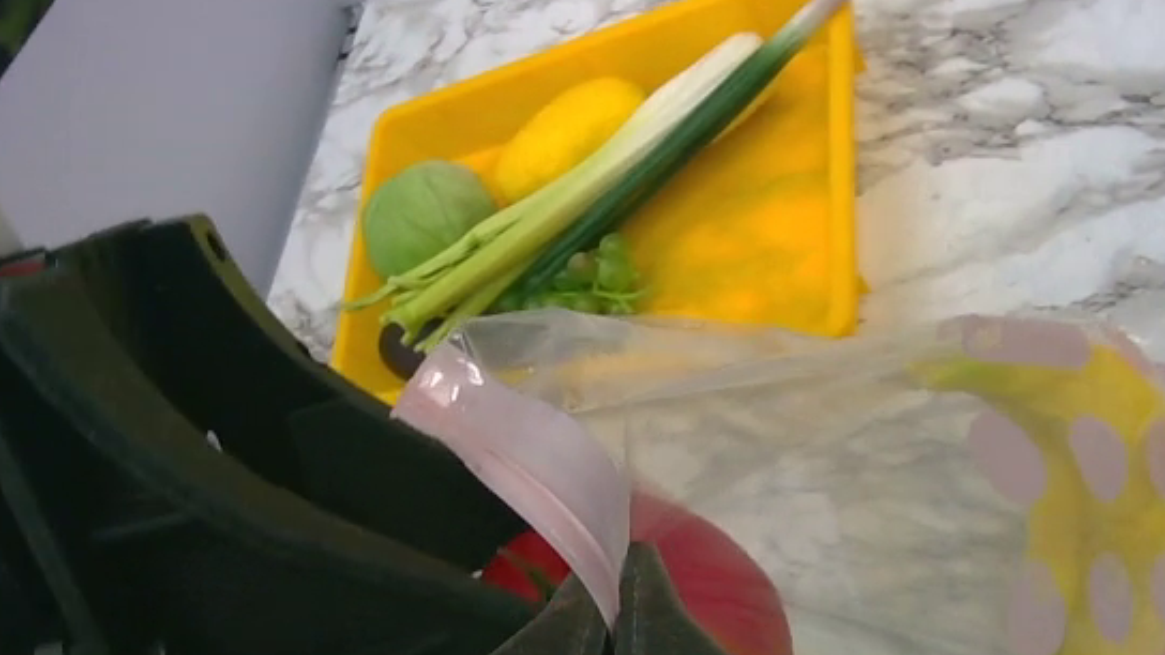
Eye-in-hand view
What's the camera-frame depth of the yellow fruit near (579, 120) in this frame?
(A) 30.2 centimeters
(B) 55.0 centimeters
(B) 55.0 centimeters
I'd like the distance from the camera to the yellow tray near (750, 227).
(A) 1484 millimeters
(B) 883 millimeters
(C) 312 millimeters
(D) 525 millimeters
(D) 525 millimeters
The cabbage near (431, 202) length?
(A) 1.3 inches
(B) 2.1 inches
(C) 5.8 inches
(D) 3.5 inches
(D) 3.5 inches
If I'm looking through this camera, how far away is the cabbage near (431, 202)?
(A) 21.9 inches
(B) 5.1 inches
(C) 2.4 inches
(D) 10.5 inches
(A) 21.9 inches
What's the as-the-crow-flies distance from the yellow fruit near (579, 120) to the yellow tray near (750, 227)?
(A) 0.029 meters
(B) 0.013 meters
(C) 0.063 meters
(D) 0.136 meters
(D) 0.136 meters
